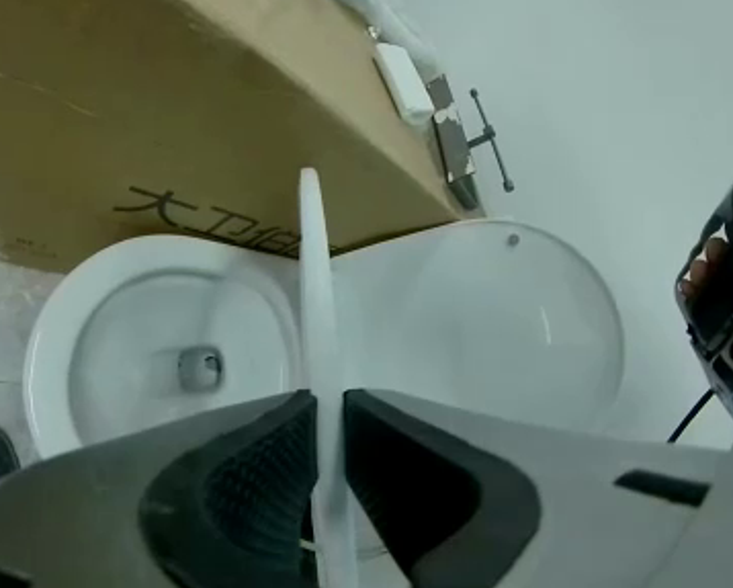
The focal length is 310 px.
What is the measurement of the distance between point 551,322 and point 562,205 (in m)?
0.33

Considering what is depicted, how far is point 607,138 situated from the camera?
0.52m

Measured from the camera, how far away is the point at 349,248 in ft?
1.62

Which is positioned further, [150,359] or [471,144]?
[471,144]

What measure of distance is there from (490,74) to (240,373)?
0.90 metres

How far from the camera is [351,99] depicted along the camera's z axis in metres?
0.23

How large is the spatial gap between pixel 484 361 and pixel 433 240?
0.593 feet

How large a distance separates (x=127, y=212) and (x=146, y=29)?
248mm

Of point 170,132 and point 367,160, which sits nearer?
point 170,132

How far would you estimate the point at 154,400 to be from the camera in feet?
1.49

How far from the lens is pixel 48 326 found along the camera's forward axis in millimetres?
203

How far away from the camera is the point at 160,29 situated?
99 millimetres

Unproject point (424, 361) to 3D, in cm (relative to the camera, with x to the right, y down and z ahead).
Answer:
(8.5, 9.9, 45.5)

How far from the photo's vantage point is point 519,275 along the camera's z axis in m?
0.40

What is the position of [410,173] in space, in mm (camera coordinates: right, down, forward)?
(47, -121, 297)

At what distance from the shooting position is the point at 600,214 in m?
0.53

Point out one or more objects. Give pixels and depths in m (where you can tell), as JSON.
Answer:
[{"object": "lid", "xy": [516, 326], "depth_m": 0.397}, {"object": "bowl", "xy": [107, 334], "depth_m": 0.300}, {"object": "seat", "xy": [308, 273]}]

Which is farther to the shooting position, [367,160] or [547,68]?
[547,68]
